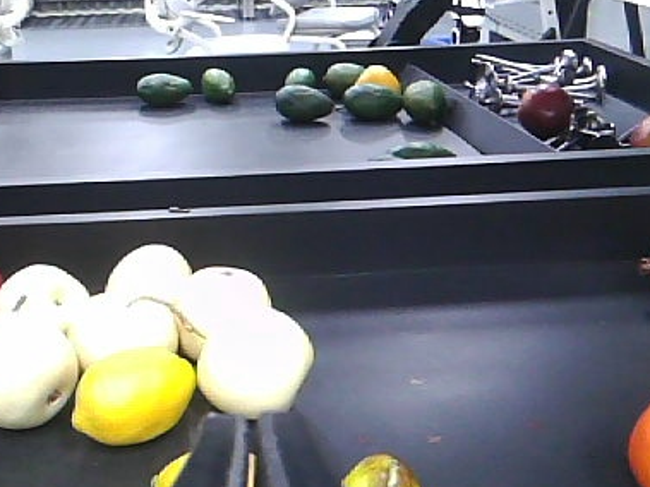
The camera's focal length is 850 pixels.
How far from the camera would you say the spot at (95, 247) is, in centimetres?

80.6cm.

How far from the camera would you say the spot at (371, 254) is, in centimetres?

85.8cm.

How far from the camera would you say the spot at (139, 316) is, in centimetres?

63.4cm.

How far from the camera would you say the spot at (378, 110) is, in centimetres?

139.4cm.

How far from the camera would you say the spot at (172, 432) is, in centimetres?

60.2cm.

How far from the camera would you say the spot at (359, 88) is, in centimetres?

140.6cm.

